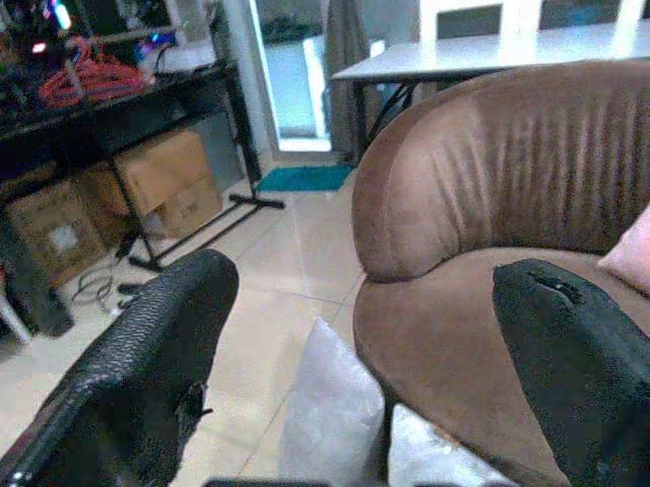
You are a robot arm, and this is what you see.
**Question:** is pixel column 337, row 464 further away than 1000 millimetres from cam
**Answer:** nope

**Question:** Pixel column 85, row 285 vs pixel column 488, row 200, which is nearer the lens? Tell me briefly.
**Answer:** It's pixel column 488, row 200.

**Question:** Quick one: pixel column 592, row 296 or pixel column 482, row 208, which is farther out from the camera? Tell me briefly.
**Answer:** The more distant is pixel column 482, row 208.

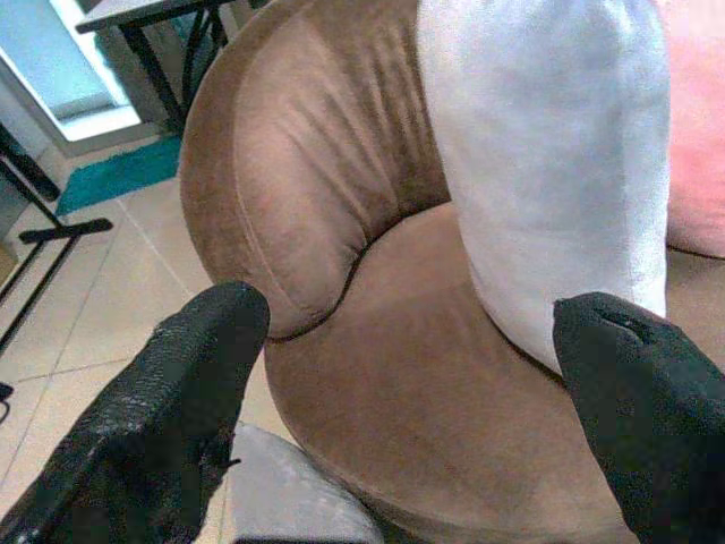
**Question:** is pixel column 651, row 486 further away than 150 millimetres from cam
**Answer:** nope

**Question:** Pixel column 619, row 322 vs pixel column 245, row 511, which is nearer the lens? Tell me briefly.
**Answer:** It's pixel column 619, row 322.

**Question:** Quick one: pixel column 489, row 397 or pixel column 246, row 78, which is farther out from the camera? Tell me briefly.
**Answer:** The more distant is pixel column 246, row 78.

